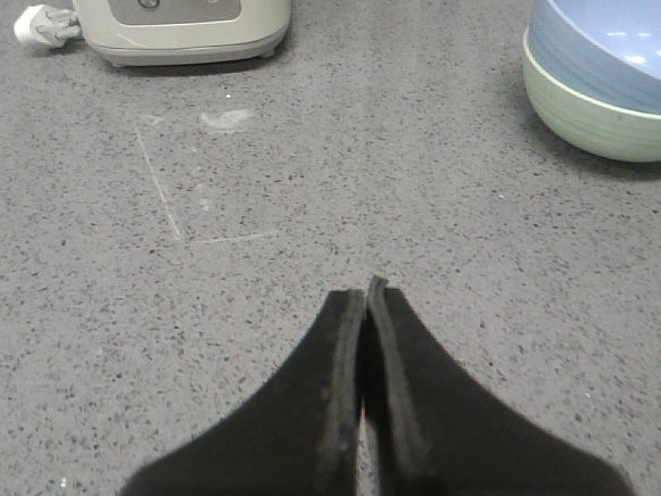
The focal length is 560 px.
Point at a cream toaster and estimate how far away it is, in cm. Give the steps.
Position in the image: (151, 7)
Endpoints: (75, 7), (290, 7)
Size in the image = 290 - 75 = 215 px
Real size: about 14.2 cm
Distance = focal length * real size / size in the image = 560 * 14.2 / 215 = 37.0 cm
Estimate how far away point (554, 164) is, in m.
0.344
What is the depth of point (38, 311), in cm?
26.5
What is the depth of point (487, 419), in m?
0.071
